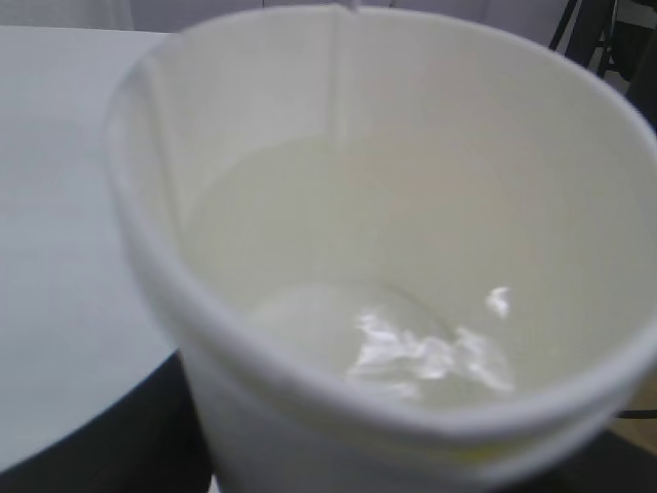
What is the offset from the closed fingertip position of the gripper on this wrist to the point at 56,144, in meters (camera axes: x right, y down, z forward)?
(-0.200, -0.094, 0.251)

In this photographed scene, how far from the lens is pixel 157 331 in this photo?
25.1 centimetres

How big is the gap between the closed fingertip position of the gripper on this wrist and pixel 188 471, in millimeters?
47

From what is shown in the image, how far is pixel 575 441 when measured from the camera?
0.072 metres

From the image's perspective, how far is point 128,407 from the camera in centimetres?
8.3

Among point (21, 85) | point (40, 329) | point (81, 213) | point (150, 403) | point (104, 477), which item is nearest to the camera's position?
point (104, 477)

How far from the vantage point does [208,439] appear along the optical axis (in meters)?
0.090

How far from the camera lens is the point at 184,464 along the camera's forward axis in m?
0.079

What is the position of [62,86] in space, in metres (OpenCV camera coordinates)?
(-0.230, -0.123, 0.440)

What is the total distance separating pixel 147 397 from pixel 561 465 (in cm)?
6.4

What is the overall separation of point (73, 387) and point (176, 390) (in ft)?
0.548

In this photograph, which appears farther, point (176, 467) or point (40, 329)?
point (40, 329)

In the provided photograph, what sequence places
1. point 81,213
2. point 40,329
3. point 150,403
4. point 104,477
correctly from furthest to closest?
point 81,213, point 40,329, point 150,403, point 104,477

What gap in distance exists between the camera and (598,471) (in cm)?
6.4

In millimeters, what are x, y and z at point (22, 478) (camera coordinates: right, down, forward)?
(-38, 31, 63)

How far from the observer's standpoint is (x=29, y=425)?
0.210 metres

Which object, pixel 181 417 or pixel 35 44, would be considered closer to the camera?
pixel 181 417

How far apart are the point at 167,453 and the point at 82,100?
0.420 m

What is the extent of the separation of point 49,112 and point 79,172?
0.310ft

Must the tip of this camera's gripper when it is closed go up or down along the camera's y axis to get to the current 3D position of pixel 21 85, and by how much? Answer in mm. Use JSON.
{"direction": "up", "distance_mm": 155}

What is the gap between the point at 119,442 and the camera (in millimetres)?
73

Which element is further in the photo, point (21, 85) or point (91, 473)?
point (21, 85)

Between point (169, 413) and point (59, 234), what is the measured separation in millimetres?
257

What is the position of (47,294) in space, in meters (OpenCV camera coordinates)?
(-0.145, 0.033, 0.264)

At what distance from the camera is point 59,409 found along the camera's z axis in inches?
8.52

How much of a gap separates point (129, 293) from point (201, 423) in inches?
7.82

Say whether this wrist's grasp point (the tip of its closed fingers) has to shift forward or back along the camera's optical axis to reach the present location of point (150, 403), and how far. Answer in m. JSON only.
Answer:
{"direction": "back", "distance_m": 0.037}
